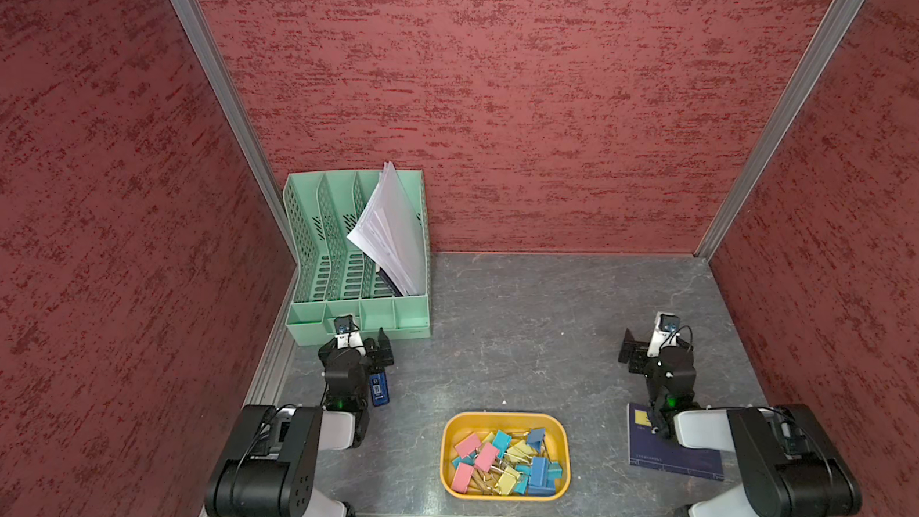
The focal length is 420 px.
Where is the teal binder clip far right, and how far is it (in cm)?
(500, 443), 84.2 cm
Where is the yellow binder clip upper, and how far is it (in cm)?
(506, 482), 80.4 cm
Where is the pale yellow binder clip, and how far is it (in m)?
(519, 452), 0.847 m
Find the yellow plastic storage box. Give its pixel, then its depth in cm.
(557, 425), 84.7 cm
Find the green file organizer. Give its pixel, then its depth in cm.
(335, 280), 111.1 cm
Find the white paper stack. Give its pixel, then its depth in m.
(390, 229), 0.956 m
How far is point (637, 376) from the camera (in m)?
0.993
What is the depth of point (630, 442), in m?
0.877
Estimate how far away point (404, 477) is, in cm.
84.2
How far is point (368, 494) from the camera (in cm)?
82.0
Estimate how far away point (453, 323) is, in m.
1.084
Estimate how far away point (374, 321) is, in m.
1.040
